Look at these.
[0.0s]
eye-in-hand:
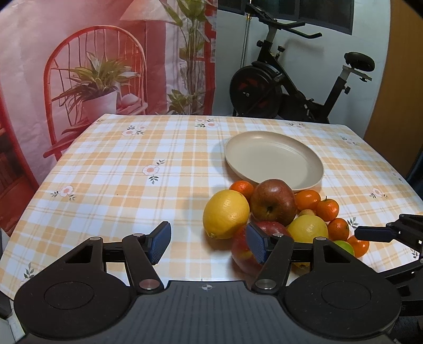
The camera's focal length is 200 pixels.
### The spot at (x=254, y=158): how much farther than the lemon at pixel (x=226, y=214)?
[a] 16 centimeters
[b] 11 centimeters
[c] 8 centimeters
[a]

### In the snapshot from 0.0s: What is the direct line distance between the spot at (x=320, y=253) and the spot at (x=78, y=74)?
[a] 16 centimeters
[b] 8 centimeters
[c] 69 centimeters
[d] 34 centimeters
[c]

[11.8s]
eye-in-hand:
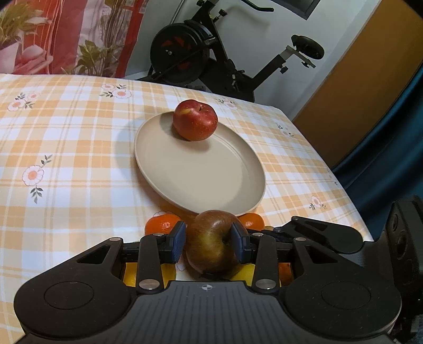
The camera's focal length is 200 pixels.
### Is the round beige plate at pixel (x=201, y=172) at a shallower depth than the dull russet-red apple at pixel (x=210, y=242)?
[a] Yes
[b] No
[b]

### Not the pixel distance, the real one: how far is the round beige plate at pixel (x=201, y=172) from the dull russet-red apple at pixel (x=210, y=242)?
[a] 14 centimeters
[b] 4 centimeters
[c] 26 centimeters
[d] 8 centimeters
[a]

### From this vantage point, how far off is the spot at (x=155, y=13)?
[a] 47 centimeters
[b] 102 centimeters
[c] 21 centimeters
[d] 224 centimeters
[b]

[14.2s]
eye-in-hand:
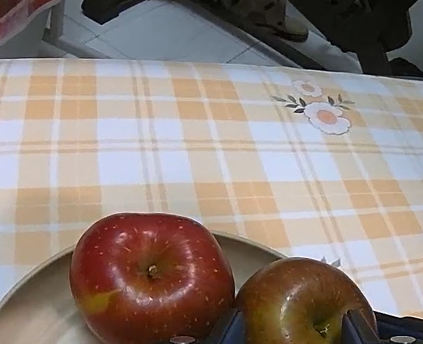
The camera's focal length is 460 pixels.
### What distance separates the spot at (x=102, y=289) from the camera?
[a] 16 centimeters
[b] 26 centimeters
[a]

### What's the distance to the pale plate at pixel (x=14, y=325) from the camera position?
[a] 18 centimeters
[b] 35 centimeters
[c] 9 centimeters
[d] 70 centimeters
[a]

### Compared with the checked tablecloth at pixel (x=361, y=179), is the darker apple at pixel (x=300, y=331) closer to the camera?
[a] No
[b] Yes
[b]

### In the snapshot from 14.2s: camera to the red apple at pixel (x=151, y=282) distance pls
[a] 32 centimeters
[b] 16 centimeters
[b]

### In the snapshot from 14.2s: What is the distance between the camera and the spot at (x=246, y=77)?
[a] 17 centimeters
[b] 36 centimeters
[b]

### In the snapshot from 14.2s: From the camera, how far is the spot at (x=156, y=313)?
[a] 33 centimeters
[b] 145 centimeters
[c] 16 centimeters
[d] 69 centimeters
[c]

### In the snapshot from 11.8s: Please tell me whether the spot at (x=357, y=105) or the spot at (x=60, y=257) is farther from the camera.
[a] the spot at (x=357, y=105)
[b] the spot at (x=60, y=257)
[a]

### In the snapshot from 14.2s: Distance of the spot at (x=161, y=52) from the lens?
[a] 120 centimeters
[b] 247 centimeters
[a]

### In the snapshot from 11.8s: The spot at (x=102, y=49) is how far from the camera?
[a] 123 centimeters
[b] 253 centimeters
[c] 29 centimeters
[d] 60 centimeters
[d]

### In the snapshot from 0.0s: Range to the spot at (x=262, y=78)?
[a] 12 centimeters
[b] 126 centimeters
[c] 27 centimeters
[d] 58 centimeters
[b]

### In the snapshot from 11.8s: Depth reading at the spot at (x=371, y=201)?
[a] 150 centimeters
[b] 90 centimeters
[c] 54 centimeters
[c]

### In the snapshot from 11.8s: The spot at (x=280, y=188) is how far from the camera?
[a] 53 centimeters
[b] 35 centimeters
[b]

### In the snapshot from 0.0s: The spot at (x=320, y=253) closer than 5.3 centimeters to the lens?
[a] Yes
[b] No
[b]

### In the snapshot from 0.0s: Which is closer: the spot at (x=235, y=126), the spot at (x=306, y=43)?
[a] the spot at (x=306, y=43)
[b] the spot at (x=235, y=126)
[b]

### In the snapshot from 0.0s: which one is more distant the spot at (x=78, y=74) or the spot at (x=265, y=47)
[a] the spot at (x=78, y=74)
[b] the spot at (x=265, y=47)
[b]

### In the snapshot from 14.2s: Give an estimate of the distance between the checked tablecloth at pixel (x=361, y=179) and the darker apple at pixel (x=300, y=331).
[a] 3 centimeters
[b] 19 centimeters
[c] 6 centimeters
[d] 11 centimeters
[b]

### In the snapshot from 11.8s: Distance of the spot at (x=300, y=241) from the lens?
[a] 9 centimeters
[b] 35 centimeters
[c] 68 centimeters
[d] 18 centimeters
[a]

